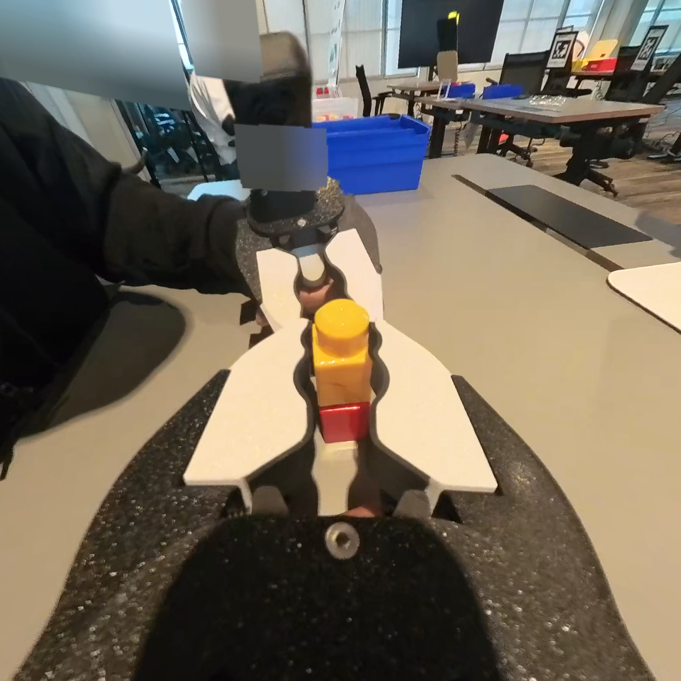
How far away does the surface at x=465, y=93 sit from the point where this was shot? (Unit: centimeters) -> About 307.9 cm.
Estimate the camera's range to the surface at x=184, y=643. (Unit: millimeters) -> About 38 mm.
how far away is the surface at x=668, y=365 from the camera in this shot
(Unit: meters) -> About 0.227 m.
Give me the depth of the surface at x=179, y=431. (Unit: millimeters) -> About 71 mm.
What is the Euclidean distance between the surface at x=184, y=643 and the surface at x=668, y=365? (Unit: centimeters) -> About 33.9 cm.
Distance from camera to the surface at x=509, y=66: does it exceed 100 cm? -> Yep.
